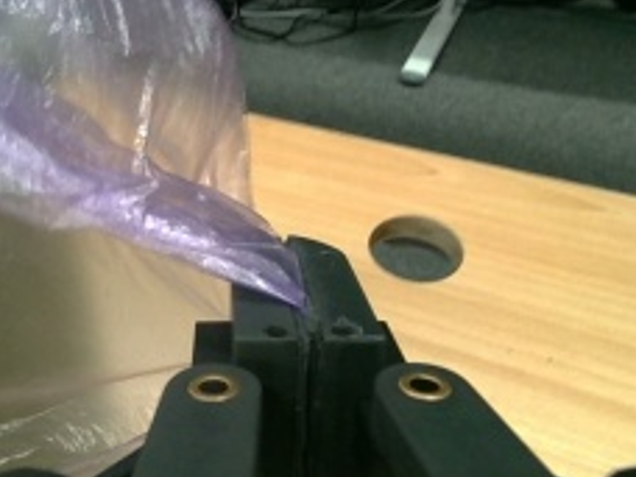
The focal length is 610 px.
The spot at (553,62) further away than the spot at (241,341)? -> Yep
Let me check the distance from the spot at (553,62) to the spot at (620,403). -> About 160.7 cm
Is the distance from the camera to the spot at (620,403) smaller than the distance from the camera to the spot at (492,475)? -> Nope
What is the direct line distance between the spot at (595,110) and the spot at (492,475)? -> About 167.0 cm
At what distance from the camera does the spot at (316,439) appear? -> About 8.0 cm
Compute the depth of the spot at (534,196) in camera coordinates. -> About 37.4 cm
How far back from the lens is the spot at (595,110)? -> About 156.4 cm
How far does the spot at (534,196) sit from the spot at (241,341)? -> About 32.6 cm
